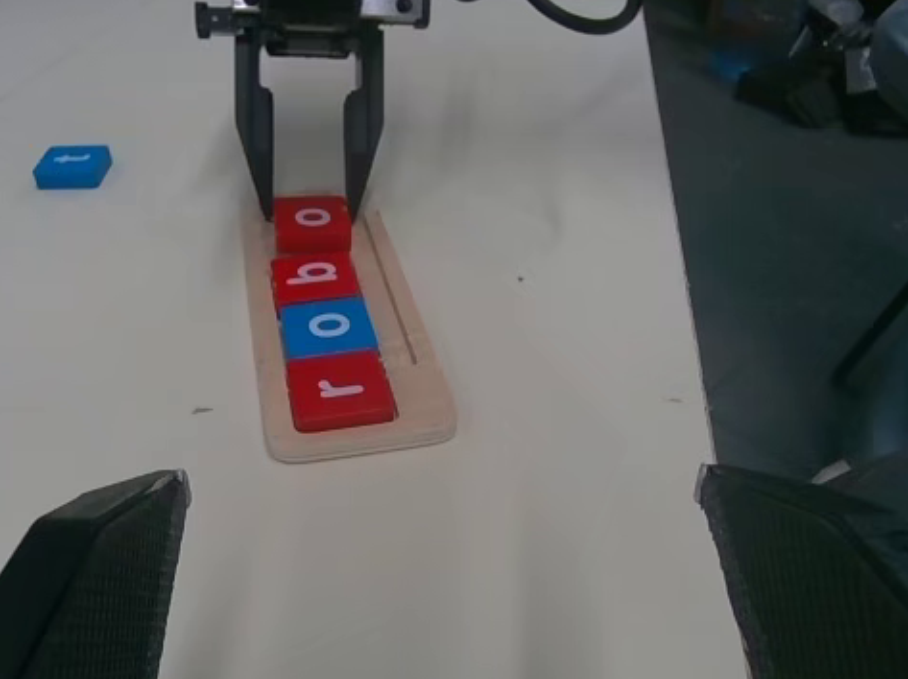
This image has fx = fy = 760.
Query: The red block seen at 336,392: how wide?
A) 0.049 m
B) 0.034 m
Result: B
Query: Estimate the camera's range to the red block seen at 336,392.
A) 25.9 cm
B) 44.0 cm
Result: A
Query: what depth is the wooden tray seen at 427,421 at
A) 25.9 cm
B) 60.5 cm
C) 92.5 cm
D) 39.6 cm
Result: A
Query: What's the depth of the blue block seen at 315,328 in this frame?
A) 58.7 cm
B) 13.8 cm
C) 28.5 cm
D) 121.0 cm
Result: C
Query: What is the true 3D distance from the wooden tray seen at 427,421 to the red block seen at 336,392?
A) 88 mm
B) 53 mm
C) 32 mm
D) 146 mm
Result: C
